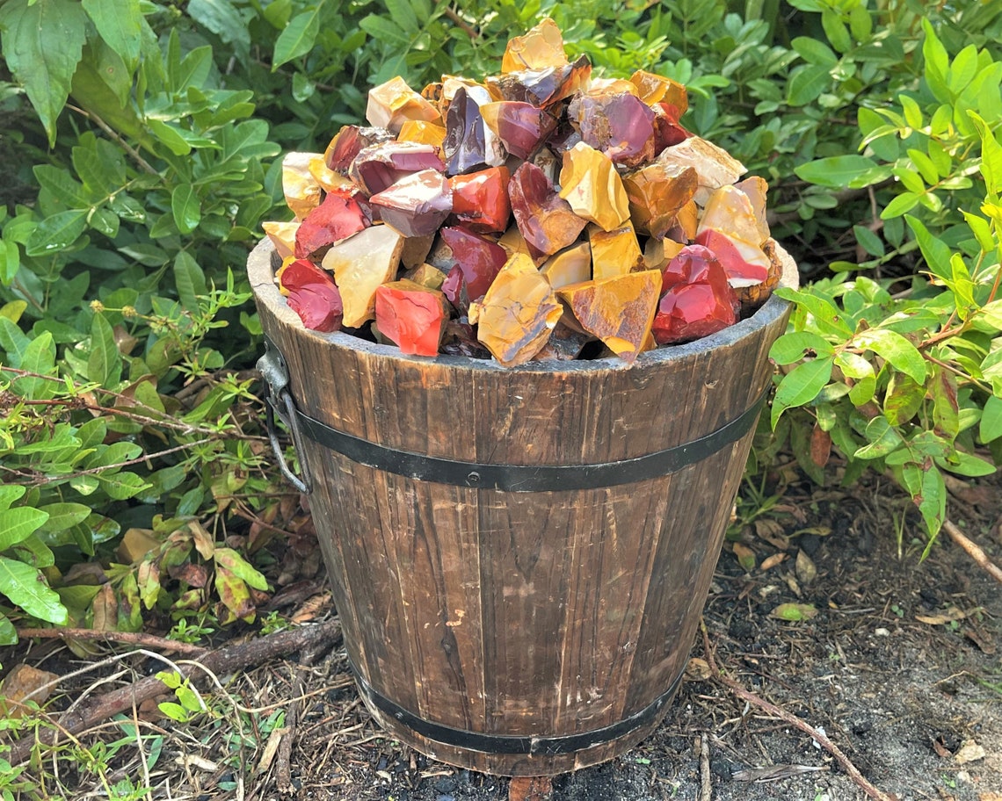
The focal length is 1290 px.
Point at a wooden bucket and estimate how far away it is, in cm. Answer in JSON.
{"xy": [516, 529], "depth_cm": 71.3}
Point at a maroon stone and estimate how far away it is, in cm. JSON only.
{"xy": [392, 164], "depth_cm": 70.1}
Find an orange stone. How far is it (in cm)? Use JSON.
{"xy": [517, 313], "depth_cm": 66.1}
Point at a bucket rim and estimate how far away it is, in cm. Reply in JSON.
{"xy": [540, 365], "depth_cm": 65.9}
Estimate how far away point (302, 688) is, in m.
0.911
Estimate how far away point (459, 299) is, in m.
0.694
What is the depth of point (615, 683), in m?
0.802
